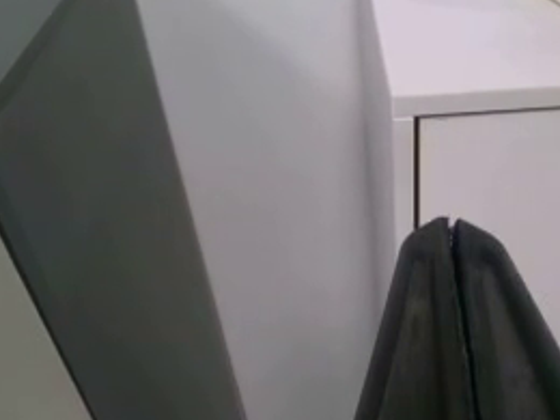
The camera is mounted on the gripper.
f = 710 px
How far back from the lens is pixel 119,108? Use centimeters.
approx. 55.9cm
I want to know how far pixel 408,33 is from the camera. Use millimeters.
approx. 382mm
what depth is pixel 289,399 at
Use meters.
approx. 0.898m
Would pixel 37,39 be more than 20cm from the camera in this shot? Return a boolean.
true
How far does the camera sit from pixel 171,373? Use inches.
approx. 24.7in
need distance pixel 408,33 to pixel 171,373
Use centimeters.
approx. 37.9cm
